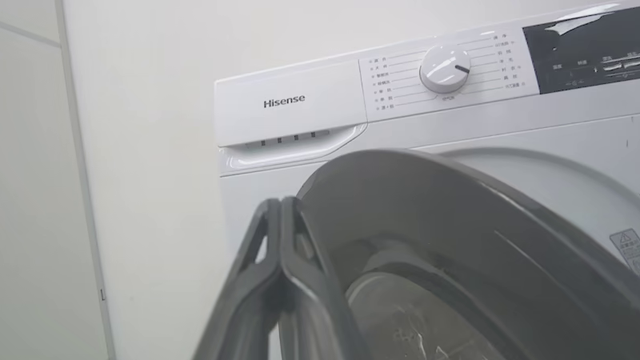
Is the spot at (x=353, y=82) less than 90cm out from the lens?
Yes.
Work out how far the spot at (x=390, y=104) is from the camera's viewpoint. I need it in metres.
0.488m.
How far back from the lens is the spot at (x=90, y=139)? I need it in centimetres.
121.5cm.
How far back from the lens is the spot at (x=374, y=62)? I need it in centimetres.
50.3cm.
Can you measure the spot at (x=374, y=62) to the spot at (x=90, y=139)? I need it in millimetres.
1072mm.
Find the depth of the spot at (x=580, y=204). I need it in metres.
0.461m.
